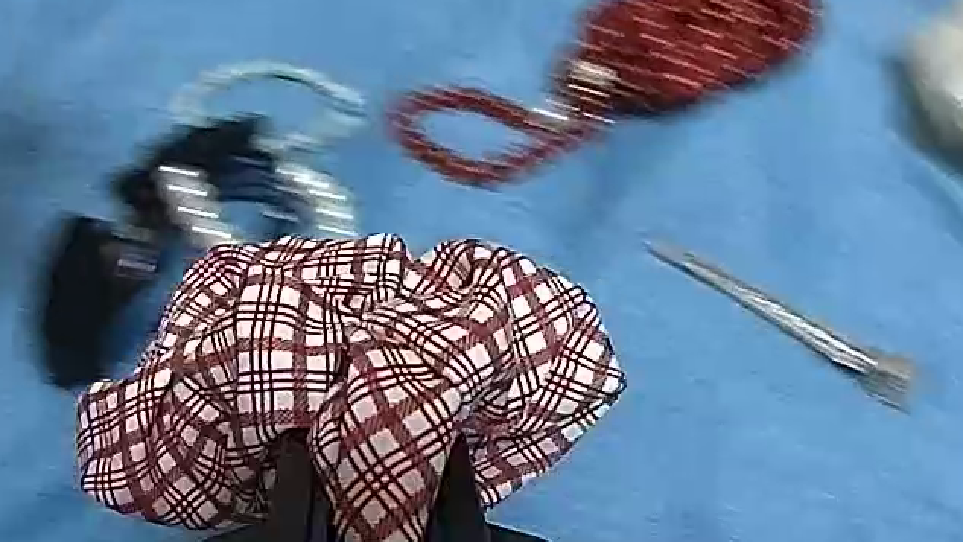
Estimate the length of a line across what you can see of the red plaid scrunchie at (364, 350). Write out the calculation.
Real size ≈ 6.0 cm
Edges: (160, 320), (546, 472)
Apparent size = sqrt((546 - 160)^2 + (472 - 320)^2) = 415 px
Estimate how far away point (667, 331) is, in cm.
24.5
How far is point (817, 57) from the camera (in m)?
0.309
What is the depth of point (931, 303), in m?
0.235
